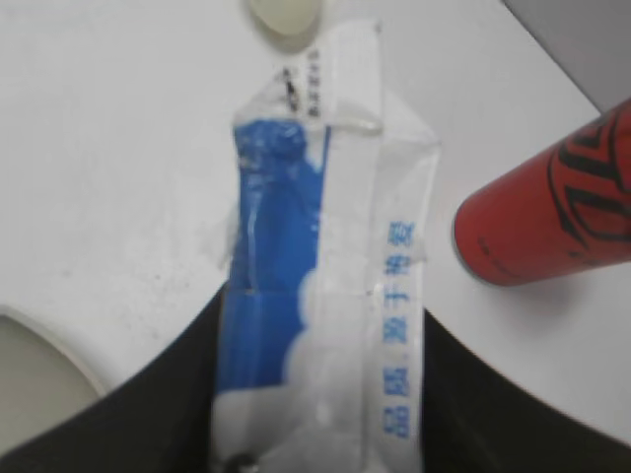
The front-to-back separation from pixel (213, 449) back to pixel (24, 202) is one hundred sixty-two millimetres.
The camera depth at pixel (266, 68) is two hundred seventy-one millimetres.
In camera coordinates, pixel (183, 253) has a depth of two hundred thirty-four millimetres.
The image puts pixel (155, 205) at a depth of two hundred forty millimetres.
